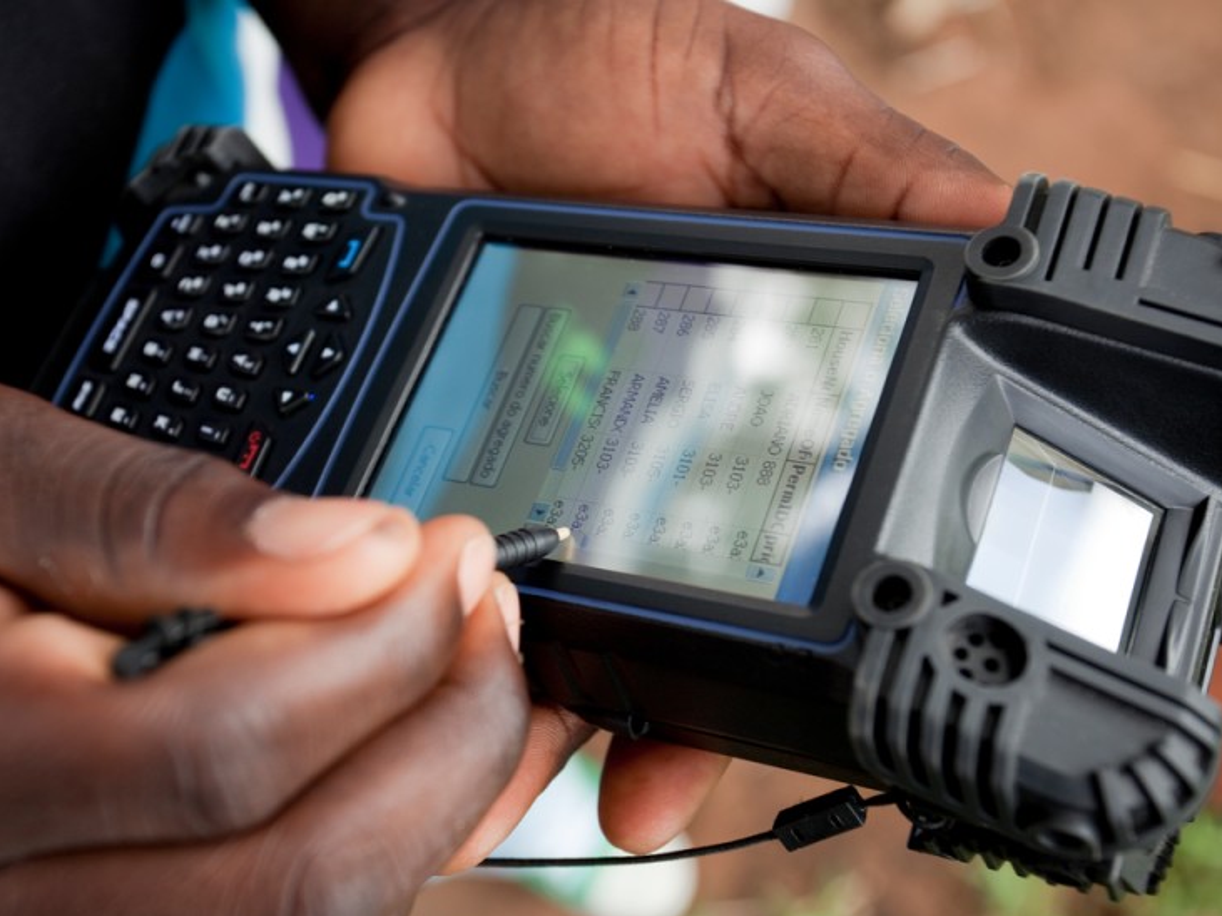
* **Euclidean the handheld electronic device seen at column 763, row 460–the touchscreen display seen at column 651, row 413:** 0.9 in
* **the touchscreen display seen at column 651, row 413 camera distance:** 14.0 in
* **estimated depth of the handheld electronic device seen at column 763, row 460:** 13.6 in
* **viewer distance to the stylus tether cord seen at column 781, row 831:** 13.7 in
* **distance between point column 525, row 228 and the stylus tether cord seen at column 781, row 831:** 4.5 in
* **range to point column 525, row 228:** 15.0 in
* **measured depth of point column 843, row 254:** 13.9 in
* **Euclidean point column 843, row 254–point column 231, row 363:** 4.3 in
